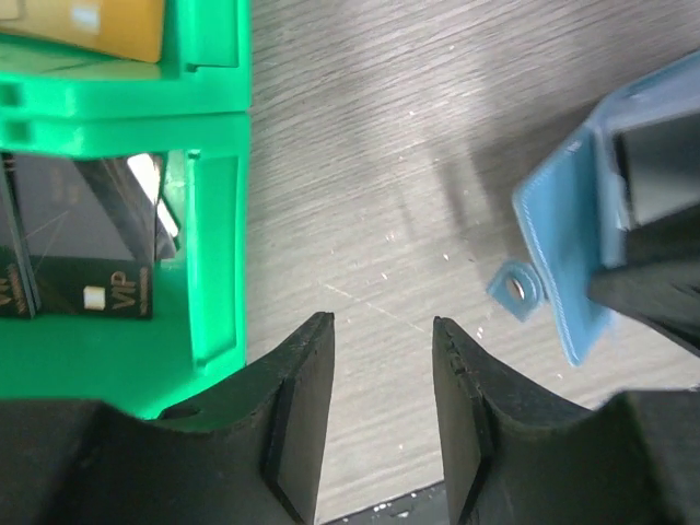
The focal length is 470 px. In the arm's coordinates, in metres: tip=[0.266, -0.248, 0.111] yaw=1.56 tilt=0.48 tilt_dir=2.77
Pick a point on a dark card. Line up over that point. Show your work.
Dark card: at (84, 199)
Going straight down, the gripper lands at: (348, 220)
Offset right in the picture ~ -0.115 m
Offset up in the picture ~ 0.020 m
Picture right, in the arm's axes = (cos(yaw), sin(yaw)) = (cos(1.56), sin(1.56)) = (0.011, 1.000)
Picture up, in the arm's axes = (-sin(yaw), cos(yaw)) = (-1.000, 0.011)
Move = offset right * picture right + offset up * picture up = -0.115 * (0.011, 1.000) + 0.020 * (-1.000, 0.011) = (-0.021, -0.115) m
New position = tip + move = (0.266, -0.248) + (-0.021, -0.115) = (0.245, -0.363) m
Length of the move = sqrt((-0.021)**2 + (-0.115)**2) = 0.117 m
Already lined up (within 0.02 m)? 0.117 >= 0.02, so no
